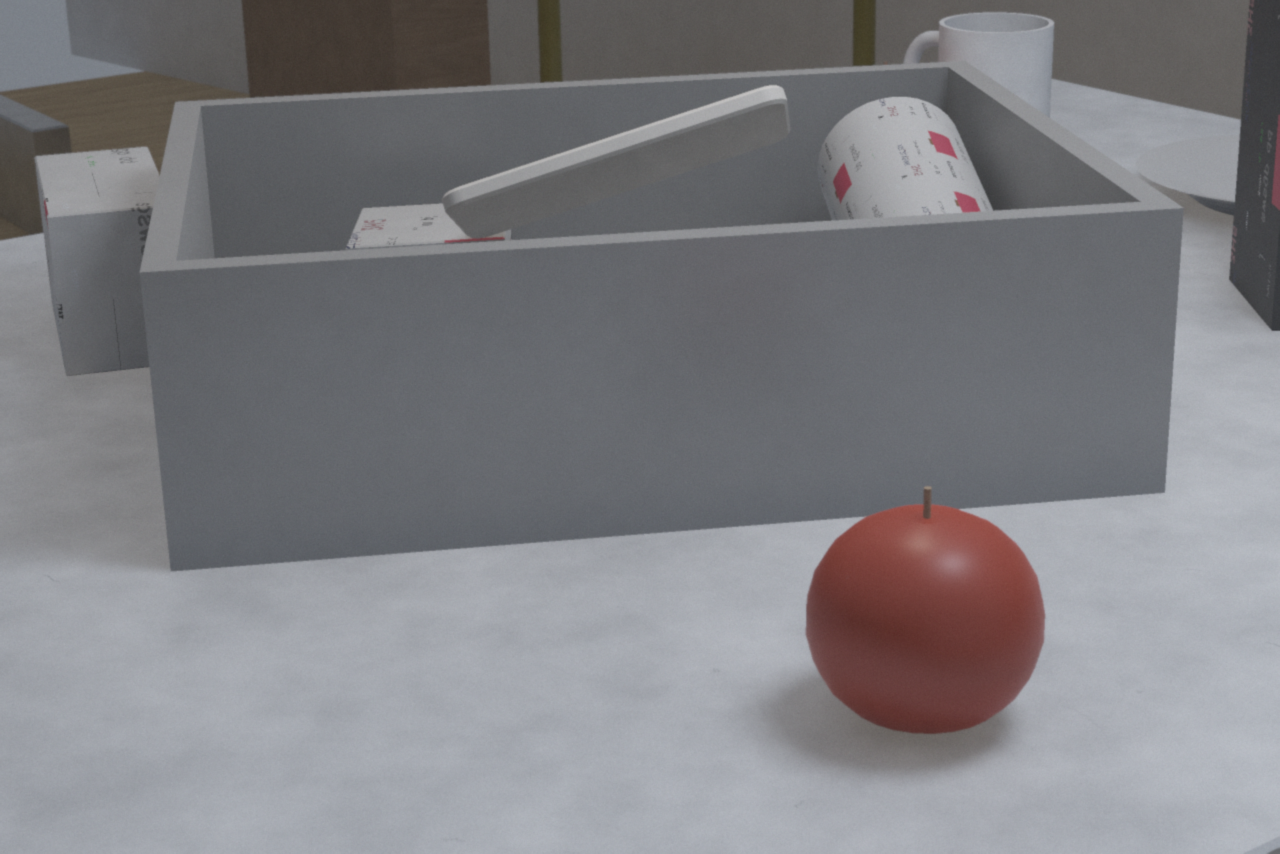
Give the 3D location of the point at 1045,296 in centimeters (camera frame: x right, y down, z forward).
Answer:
(15.9, -5.1, 87.6)

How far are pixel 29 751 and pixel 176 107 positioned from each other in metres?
0.443

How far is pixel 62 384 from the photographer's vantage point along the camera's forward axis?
107.0 centimetres

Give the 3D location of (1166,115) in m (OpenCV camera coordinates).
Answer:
(0.367, -0.217, 1.558)

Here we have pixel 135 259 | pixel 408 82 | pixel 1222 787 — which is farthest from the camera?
pixel 408 82

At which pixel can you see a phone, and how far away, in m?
(620, 163), 0.932 m

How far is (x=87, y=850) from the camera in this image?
669 mm

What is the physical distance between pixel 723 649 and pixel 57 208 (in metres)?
0.453

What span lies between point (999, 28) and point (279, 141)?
21.46 inches

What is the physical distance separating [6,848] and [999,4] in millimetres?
3291

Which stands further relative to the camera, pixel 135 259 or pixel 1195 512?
pixel 135 259

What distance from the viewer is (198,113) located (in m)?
1.071

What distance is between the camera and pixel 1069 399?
2.929 feet

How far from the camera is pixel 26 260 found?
127.4cm

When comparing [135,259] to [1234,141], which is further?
[1234,141]

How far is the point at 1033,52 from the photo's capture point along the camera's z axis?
1.383 metres

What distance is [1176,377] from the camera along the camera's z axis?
1.046 meters

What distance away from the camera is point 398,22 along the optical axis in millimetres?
3484
